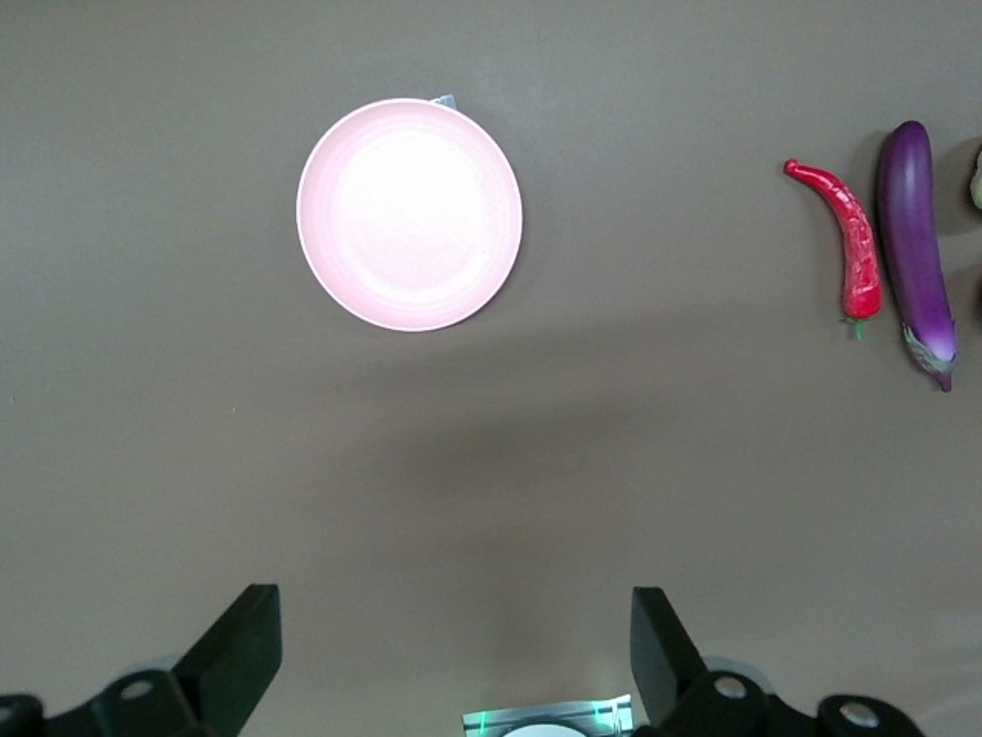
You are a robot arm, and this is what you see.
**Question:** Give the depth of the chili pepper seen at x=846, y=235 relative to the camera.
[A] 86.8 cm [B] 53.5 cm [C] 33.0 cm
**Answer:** [B] 53.5 cm

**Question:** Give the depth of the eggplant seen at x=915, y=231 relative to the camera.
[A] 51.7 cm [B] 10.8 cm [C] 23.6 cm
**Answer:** [A] 51.7 cm

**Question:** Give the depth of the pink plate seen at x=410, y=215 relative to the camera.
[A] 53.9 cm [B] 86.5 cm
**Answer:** [A] 53.9 cm

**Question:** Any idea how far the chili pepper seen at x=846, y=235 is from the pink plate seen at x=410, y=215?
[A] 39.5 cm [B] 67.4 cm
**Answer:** [A] 39.5 cm

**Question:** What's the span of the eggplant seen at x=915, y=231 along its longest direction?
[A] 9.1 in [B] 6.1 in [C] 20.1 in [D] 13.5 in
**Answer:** [A] 9.1 in

